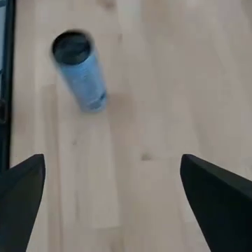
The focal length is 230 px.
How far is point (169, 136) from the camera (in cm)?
38.1
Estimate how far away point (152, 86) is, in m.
0.414
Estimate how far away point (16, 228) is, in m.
0.073
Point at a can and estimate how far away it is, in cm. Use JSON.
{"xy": [80, 70], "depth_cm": 28.4}
